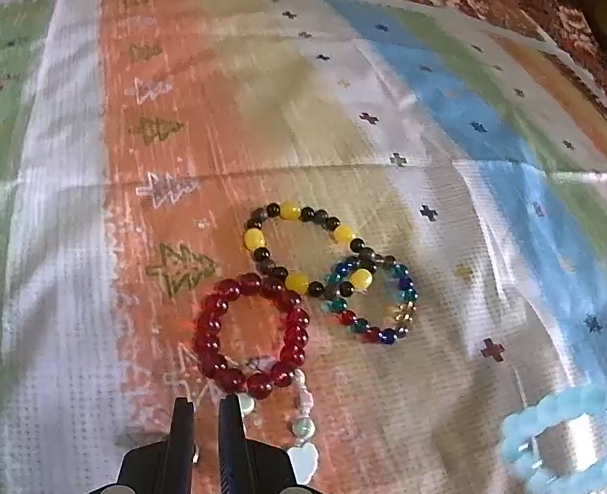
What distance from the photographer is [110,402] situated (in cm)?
19.3

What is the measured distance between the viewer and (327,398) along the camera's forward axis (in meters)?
0.23

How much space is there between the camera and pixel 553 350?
28.9cm

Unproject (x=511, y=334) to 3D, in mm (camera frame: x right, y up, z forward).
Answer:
(150, -55, 290)

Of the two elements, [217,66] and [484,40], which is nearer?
[217,66]

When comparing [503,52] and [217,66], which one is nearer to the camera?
[217,66]

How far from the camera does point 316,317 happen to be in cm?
26.0

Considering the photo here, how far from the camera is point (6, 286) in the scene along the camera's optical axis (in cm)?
21.3

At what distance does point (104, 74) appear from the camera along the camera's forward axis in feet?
1.21

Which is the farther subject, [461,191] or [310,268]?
[461,191]

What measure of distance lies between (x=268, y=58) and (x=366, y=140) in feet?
0.49

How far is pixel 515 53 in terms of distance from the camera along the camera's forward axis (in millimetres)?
723

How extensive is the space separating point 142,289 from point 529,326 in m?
0.27

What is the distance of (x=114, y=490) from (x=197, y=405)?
0.472 feet

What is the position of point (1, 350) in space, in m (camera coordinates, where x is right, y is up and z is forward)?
(-0.155, -0.052, 0.190)

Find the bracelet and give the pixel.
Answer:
(570, 445)

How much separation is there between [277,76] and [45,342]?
1.067 ft

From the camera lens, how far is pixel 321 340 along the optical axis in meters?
0.25
